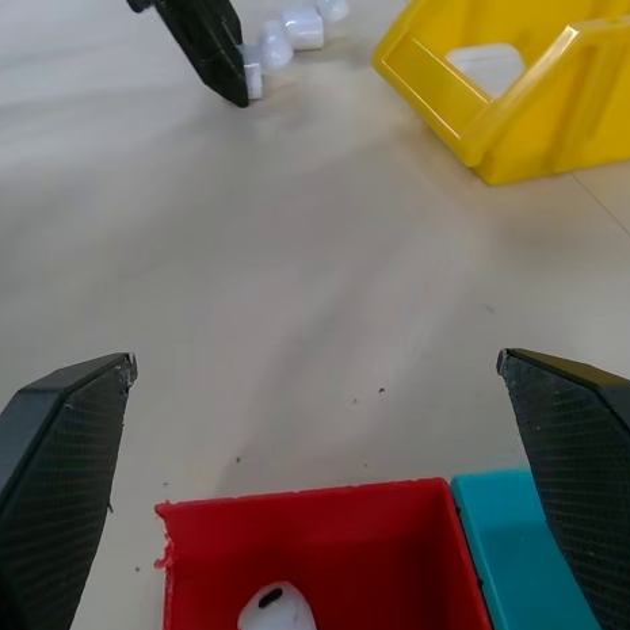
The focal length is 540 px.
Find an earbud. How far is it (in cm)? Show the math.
Position in the image: (277, 622)
Edges: (240, 616), (312, 616)
Size in the image = 312 - 240 = 72 px
True size ~ 1.9 cm
Depth = focal length * true size / size in the image = 540 * 1.9 / 72 = 14.2 cm
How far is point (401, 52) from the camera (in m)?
0.33
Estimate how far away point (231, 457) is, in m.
0.20
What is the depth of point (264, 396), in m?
0.21
